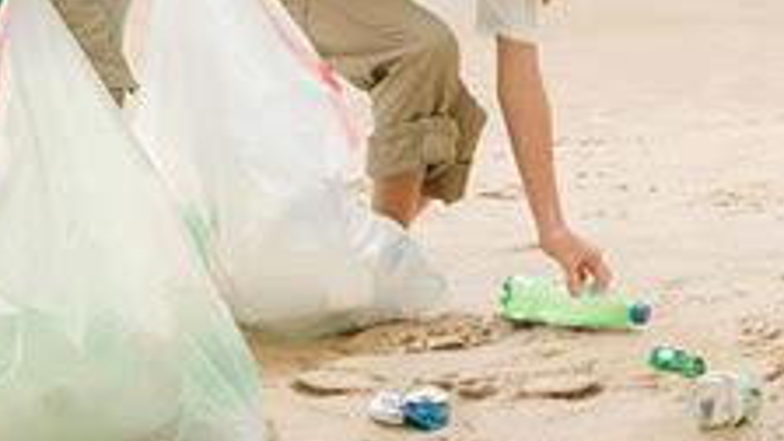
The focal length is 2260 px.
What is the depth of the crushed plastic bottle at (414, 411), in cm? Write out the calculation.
Opposite edges: (367, 408), (451, 408)
True size: about 11.2 cm
Apparent size = 451 - 367 = 84 px
Distance from the camera = focal length * true size / apparent size = 2260 * 11.2 / 84 = 301.3 cm
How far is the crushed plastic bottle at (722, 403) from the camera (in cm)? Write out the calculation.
Opposite edges: (690, 401), (762, 401)
True size: about 9.6 cm
Apparent size = 762 - 690 = 72 px
Distance from the camera = focal length * true size / apparent size = 2260 * 9.6 / 72 = 301.3 cm
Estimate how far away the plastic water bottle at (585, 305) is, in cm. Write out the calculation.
Opposite edges: (499, 296), (652, 312)
True size: about 24.0 cm
Apparent size = sqrt((652 - 499)^2 + (312 - 296)^2) = 154 px
Distance from the camera = focal length * true size / apparent size = 2260 * 24.0 / 154 = 352.2 cm
